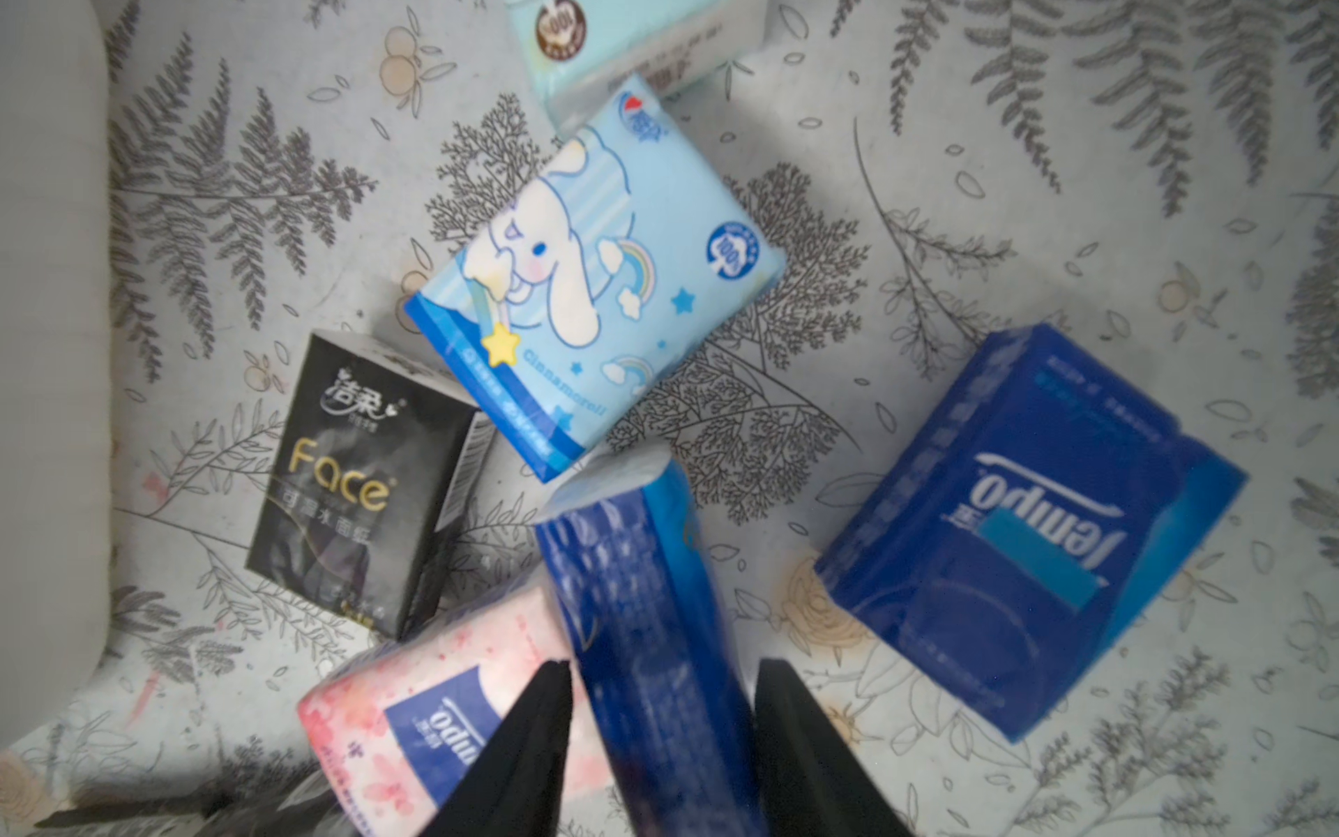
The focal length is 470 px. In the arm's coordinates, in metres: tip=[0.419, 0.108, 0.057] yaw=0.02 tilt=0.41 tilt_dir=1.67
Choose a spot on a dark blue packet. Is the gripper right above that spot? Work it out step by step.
Dark blue packet: at (638, 579)
Spot straight below the gripper: (665, 686)
Error right in the picture: about -0.004 m
Error up in the picture: about 0.026 m
Picture right, in the arm's axes = (cos(yaw), sin(yaw)) = (cos(0.02), sin(0.02)) = (1.000, 0.020)
Picture up, in the arm's axes = (-sin(yaw), cos(yaw)) = (-0.020, 1.000)
Move = error right * picture right + error up * picture up = -0.004 * (1.000, 0.020) + 0.026 * (-0.020, 1.000) = (-0.005, 0.026) m
Goal = tip + move = (0.419, 0.108) + (-0.005, 0.026) = (0.414, 0.134) m
Distance to move = sqrt((-0.005)^2 + 0.026^2) = 0.026 m
Lined up (within 0.02 m)? 0.026 >= 0.02, so no
